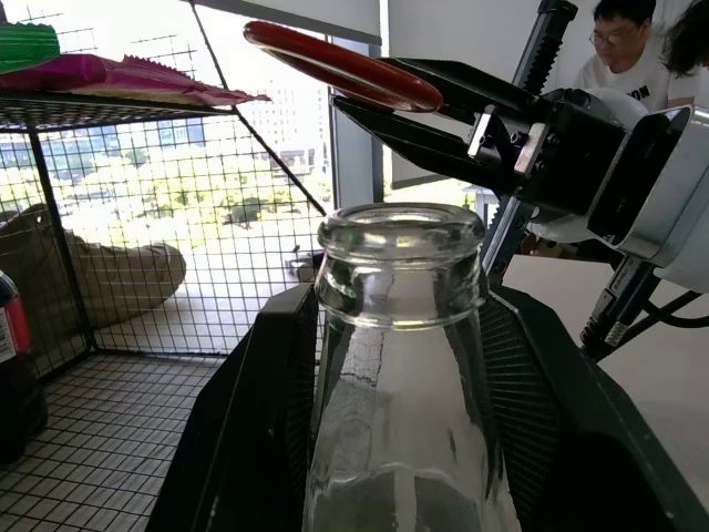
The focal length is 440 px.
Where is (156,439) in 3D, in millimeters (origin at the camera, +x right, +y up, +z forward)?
(-131, -115, 285)

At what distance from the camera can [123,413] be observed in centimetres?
31.3

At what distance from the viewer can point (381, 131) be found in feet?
0.46

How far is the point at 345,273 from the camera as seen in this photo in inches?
2.91

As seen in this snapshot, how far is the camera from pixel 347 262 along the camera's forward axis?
7.4 centimetres

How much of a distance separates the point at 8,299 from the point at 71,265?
0.532 ft

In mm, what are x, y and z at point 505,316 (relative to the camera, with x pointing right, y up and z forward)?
(27, -9, 79)

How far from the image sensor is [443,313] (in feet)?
0.24

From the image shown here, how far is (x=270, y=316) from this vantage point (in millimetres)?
79

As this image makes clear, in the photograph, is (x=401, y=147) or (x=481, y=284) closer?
(x=481, y=284)

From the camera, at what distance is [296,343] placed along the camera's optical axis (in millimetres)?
77

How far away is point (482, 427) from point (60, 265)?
0.43 meters

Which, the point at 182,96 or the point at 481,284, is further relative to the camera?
the point at 182,96

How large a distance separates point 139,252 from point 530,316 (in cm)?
49.2

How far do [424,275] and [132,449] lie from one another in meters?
0.28

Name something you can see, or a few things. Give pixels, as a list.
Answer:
- person (622, 50)

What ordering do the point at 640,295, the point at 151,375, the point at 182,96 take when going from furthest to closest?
the point at 151,375
the point at 182,96
the point at 640,295

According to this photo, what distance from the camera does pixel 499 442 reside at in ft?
0.25
